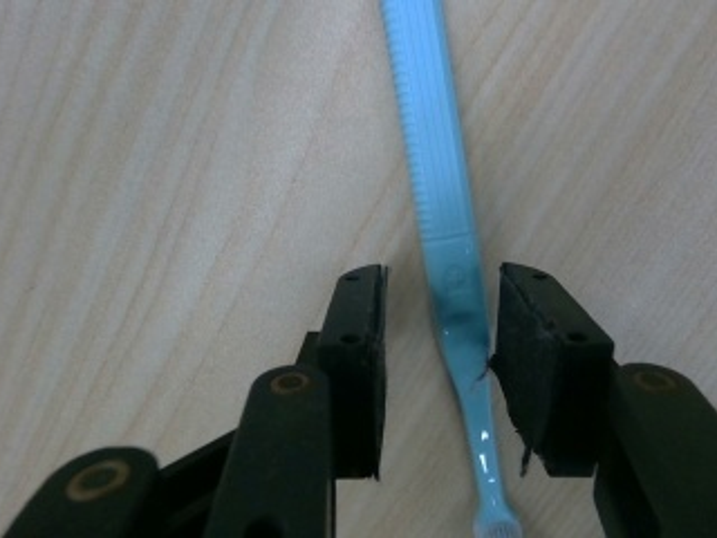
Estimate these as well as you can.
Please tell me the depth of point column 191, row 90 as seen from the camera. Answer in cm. 11.5 centimeters
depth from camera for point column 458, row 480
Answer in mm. 130 millimeters
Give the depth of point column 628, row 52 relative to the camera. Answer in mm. 99 millimeters
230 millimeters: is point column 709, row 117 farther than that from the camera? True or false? false
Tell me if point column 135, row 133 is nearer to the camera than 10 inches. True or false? true
